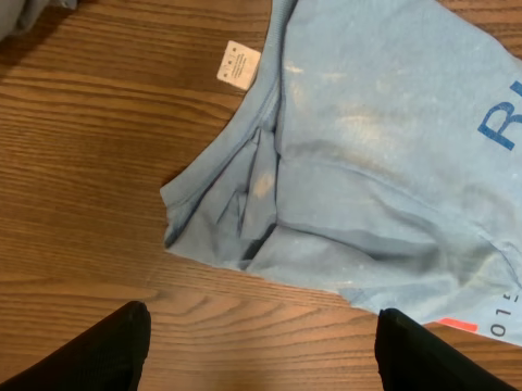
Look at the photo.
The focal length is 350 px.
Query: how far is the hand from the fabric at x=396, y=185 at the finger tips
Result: 201mm
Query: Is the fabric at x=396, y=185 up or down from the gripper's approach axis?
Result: down
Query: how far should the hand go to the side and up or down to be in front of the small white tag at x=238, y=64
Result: left by 18mm / up by 47mm
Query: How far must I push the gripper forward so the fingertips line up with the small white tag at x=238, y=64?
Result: 184mm
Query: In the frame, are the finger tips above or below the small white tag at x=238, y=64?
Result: below
